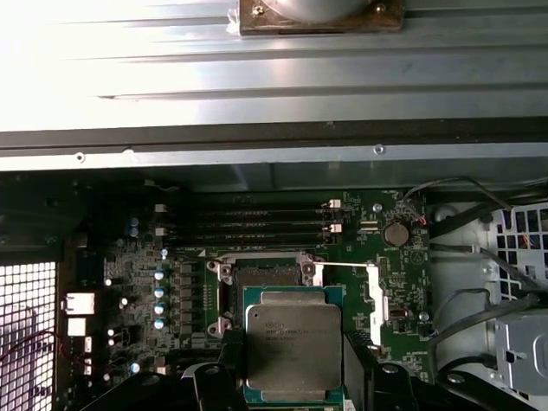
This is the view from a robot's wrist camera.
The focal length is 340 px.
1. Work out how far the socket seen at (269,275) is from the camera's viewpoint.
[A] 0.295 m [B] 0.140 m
[A]
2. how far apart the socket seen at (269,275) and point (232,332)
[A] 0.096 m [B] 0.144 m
[B]
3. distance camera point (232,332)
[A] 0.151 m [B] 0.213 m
[A]
